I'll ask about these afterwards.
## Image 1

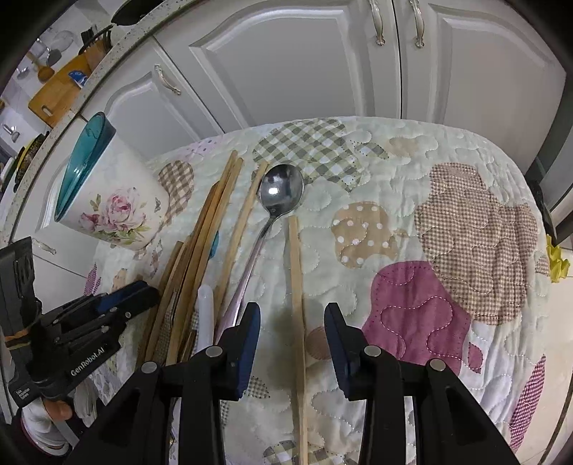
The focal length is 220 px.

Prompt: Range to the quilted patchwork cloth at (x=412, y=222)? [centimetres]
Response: 13.6

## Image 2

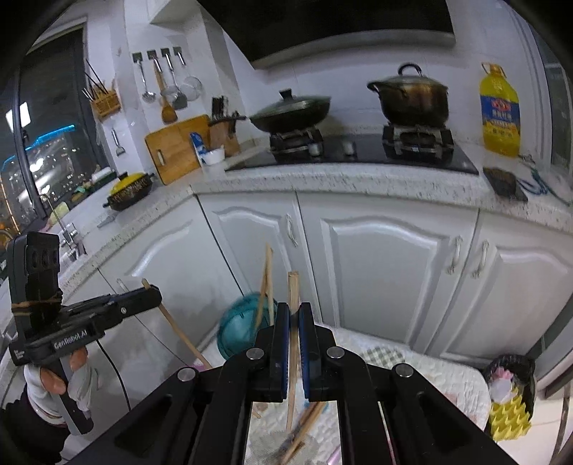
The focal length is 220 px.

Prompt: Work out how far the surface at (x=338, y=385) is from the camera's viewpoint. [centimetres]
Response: 6.6

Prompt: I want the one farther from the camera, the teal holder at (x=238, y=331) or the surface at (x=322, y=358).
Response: teal holder at (x=238, y=331)

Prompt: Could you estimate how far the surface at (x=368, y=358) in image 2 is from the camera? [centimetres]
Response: 36.2

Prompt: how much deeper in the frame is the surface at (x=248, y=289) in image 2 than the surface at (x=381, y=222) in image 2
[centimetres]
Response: 57.5

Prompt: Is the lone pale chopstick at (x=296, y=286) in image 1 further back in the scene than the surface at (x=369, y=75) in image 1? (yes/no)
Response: No.

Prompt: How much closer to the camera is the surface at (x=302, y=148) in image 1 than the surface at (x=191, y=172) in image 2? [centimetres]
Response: 78.9

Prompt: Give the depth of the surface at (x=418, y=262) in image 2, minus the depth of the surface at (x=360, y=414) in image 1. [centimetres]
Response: 37.5

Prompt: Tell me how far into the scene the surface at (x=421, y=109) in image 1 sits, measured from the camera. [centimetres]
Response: 33.0

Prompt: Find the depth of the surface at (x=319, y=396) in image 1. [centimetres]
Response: 11.6

